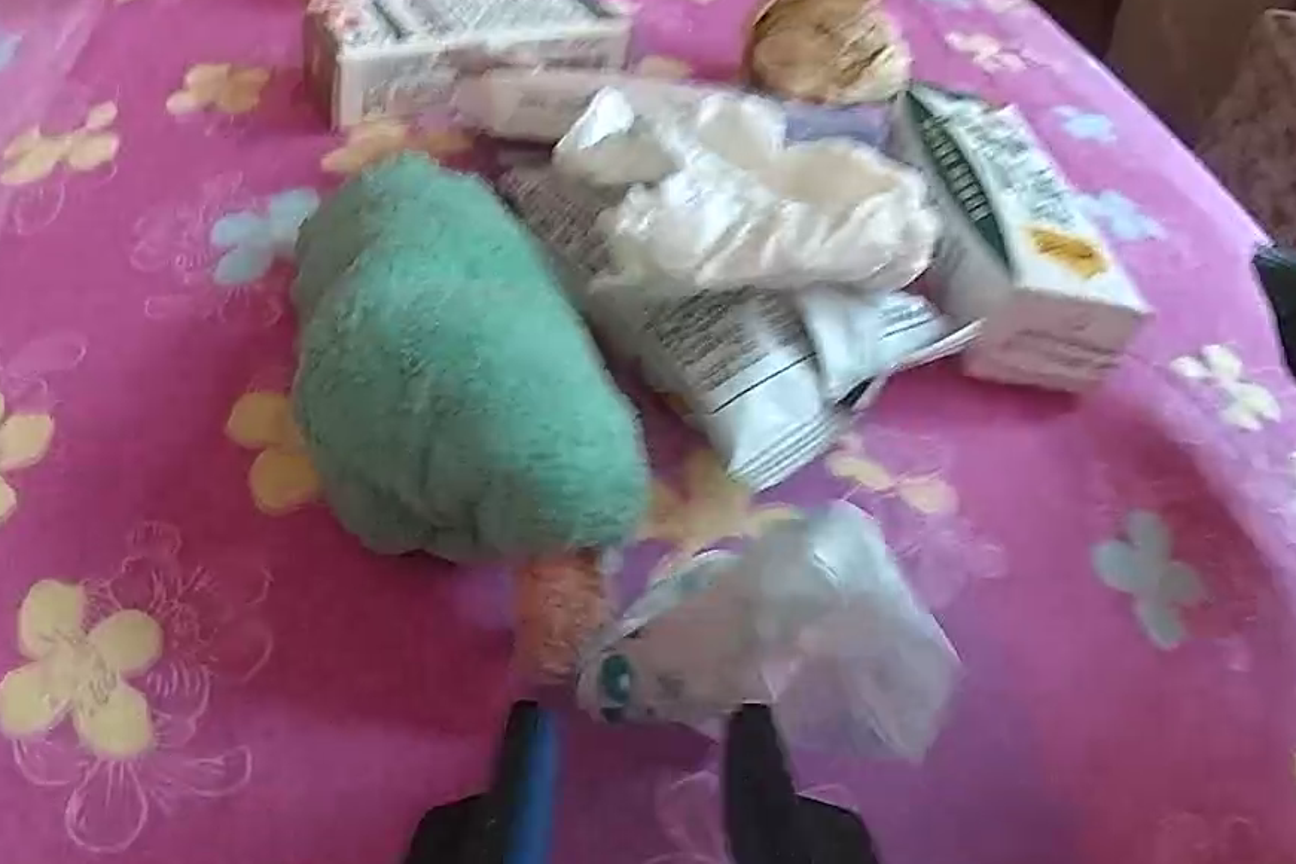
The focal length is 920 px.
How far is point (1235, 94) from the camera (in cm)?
83.7
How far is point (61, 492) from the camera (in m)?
0.170
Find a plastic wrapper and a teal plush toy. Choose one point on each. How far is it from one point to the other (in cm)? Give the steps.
Plastic wrapper: pixel (808, 620), depth ~ 12.4 cm
Teal plush toy: pixel (462, 412), depth ~ 13.9 cm
Gap across the image ~ 5.9 cm
Depth gap = 13.9 - 12.4 = 1.5 cm
Total distance = sqrt(gap across the image**2 + depth gap**2) = sqrt(5.9**2 + 1.5**2) = 6.1 cm
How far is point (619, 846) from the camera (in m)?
0.152
